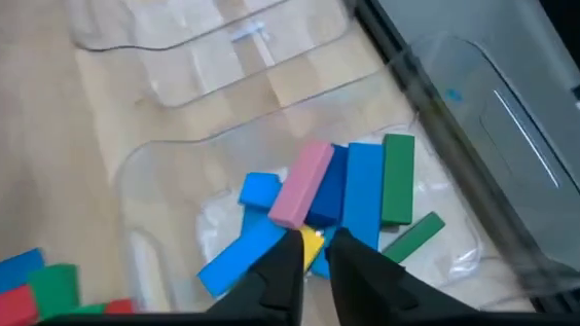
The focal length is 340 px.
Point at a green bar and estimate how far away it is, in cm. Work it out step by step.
Position in the image: (398, 143)
Edge pixels: (396, 225), (399, 135)
Size in the image = √((399 - 396)² + (225 - 135)²) = 90 px
Physical size ≈ 7.6 cm
Depth = focal length · physical size / size in the image = 340 · 7.6 / 90 = 28.7 cm
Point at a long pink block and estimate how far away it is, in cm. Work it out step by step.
Position in the image: (288, 212)
Edge pixels: (282, 225), (324, 142)
Size in the image = √((324 - 282)² + (225 - 142)²) = 93 px
Physical size ≈ 7.7 cm
Depth = focal length · physical size / size in the image = 340 · 7.7 / 93 = 28.2 cm
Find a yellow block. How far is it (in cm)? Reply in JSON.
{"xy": [314, 241], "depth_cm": 26.4}
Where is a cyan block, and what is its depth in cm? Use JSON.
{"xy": [2, 277], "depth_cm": 29.8}
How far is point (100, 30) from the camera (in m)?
0.388
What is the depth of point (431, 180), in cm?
30.1
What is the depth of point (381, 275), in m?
0.074
